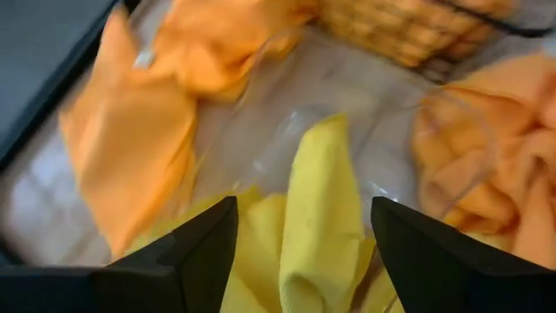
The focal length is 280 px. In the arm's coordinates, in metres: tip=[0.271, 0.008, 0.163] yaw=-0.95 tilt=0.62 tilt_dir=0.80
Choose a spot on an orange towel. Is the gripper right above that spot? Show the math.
Orange towel: pixel (506, 208)
Going straight down, the gripper lands at: (313, 220)
Error right in the image ≈ 0.146 m
Error up in the image ≈ 0.008 m
Image right, in the arm's axes = (cos(yaw), sin(yaw)) = (cos(-0.95), sin(-0.95)) = (0.582, -0.813)
Image up, in the arm's axes = (-sin(yaw), cos(yaw)) = (0.813, 0.582)
Move = error right × image right + error up × image up = 0.146 × (0.582, -0.813) + 0.008 × (0.813, 0.582) = (0.091, -0.114) m
Target = tip + move = (0.271, 0.008) + (0.091, -0.114) = (0.362, -0.106) m
Length of the move = √(0.091² + (-0.114)²) = 0.146 m
Lined up (within 0.02 m)? 0.146 ≥ 0.02, so no
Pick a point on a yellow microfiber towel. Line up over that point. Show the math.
Yellow microfiber towel: pixel (304, 248)
Going straight down, the gripper lands at: (313, 220)
Error right in the image ≈ -0.007 m
Error up in the image ≈ -0.020 m
Image right, in the arm's axes = (cos(yaw), sin(yaw)) = (cos(-0.95), sin(-0.95)) = (0.582, -0.813)
Image up, in the arm's axes = (-sin(yaw), cos(yaw)) = (0.813, 0.582)
Move = error right × image right + error up × image up = -0.007 × (0.582, -0.813) + (-0.020) × (0.813, 0.582) = (-0.020, -0.006) m
Target = tip + move = (0.271, 0.008) + (-0.020, -0.006) = (0.251, 0.002) m
Length of the move = √((-0.020)² + (-0.006)²) = 0.021 m
Lined up before the move (within 0.02 m)? 0.021 ≥ 0.02, so no
